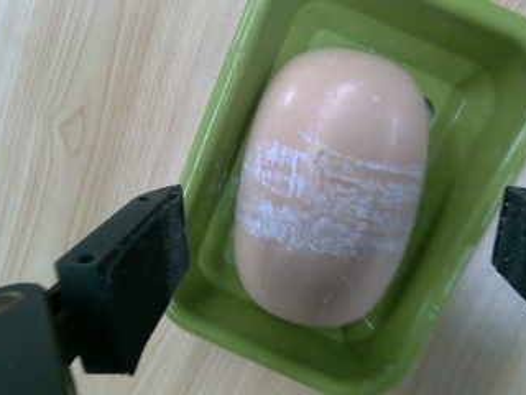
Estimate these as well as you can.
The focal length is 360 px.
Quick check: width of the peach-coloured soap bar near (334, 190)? About 5.4 cm
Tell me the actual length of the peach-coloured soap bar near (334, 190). About 8.7 cm
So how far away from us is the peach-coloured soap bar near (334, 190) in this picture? About 10.2 cm
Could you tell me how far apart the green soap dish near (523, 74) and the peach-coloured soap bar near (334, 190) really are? About 6.4 cm
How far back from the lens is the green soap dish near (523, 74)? About 10.3 cm
